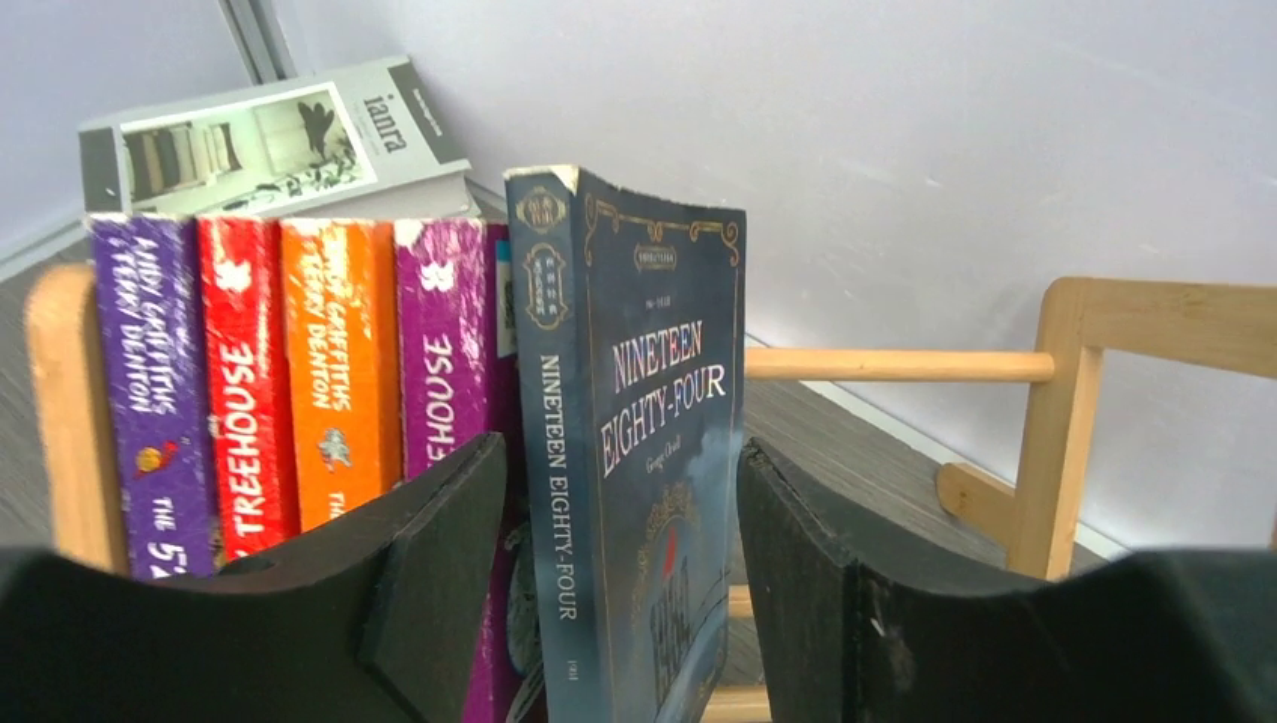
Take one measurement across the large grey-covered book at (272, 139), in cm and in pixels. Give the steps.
Actual size ≈ 23.4 cm
Edges: (80, 145), (450, 135)
Apparent size = √((450 - 80)² + (145 - 135)²) = 370 px
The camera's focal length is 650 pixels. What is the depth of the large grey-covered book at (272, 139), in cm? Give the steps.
Depth = focal length · actual size / apparent size = 650 · 23.4 / 370 = 41.1 cm
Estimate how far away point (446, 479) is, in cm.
11.2
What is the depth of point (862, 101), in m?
0.32
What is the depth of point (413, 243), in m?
0.15
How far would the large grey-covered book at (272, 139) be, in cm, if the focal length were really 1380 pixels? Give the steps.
Depth = focal length · actual size / apparent size = 1380 · 23.4 / 370 = 87.3 cm
